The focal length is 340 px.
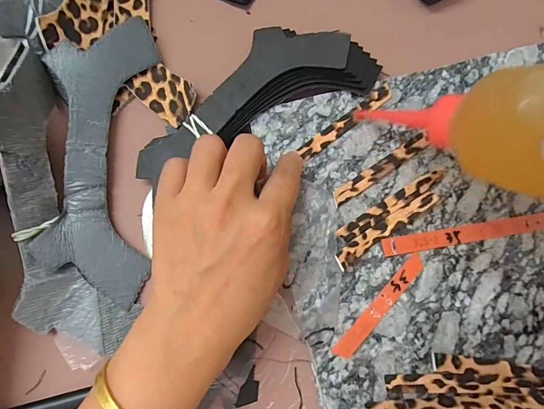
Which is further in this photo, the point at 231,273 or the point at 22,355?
the point at 22,355

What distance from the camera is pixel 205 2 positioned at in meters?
0.283

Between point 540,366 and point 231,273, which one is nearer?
point 231,273

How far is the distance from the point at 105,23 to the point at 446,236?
12.05 inches

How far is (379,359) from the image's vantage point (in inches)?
8.86

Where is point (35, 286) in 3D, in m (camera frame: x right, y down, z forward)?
(-0.156, 0.054, 0.225)

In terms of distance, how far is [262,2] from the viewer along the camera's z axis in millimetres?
282

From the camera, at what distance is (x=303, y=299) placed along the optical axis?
9.05 inches

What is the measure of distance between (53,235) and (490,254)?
30.1 centimetres

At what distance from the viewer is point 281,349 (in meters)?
0.239

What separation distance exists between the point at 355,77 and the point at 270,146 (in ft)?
0.272

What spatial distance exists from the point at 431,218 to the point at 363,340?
97 mm

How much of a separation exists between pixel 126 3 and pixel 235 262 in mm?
234

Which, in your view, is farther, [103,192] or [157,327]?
[103,192]

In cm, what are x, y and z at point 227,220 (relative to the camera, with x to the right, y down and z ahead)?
(-2.2, 0.8, 17.1)

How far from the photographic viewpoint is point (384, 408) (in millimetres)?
214

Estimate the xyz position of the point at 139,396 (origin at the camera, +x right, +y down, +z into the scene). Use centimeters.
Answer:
(-6.3, 9.1, 16.0)

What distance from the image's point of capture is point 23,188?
22.0cm

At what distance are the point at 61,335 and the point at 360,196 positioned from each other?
22.5 cm

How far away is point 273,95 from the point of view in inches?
9.84

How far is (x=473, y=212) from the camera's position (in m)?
0.243
